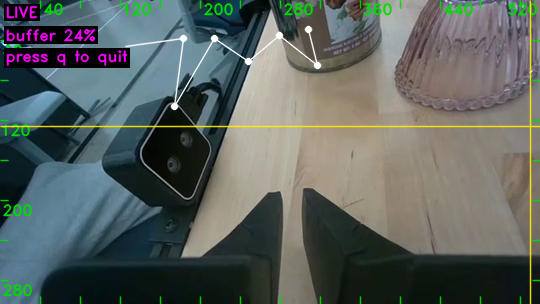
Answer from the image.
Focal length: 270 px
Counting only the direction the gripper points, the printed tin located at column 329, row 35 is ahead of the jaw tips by 108 mm.
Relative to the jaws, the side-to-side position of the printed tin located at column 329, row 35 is 32 mm right.
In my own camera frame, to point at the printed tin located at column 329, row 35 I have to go up.
